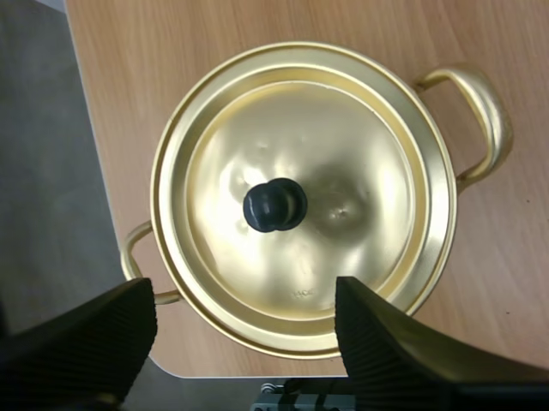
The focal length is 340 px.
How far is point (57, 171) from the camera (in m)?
1.333
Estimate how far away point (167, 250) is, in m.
0.200
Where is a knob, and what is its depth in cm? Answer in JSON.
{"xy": [274, 206], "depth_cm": 15.3}
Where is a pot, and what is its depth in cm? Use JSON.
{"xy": [488, 106], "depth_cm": 12.5}
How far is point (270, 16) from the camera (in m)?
0.245
